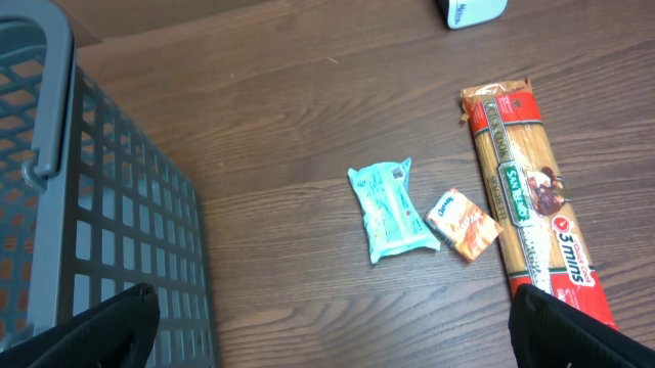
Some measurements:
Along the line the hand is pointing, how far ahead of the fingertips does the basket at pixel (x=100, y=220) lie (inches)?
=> 5.1 in more.
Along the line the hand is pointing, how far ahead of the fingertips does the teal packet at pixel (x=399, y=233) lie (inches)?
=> 10.1 in more.
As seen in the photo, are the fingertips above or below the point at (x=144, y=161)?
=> In the photo, the fingertips are below the point at (x=144, y=161).
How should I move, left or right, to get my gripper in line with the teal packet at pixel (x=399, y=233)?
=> Going by the photo, right.
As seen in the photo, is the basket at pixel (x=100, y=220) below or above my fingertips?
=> The basket at pixel (x=100, y=220) appears above the fingertips in the photo.
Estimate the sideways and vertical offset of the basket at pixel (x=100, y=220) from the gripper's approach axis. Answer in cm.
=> The gripper should go 16.3 cm left and 5.5 cm down.
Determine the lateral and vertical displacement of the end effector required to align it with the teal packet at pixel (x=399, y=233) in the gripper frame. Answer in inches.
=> You'd move 3.3 in right and 6.0 in down.
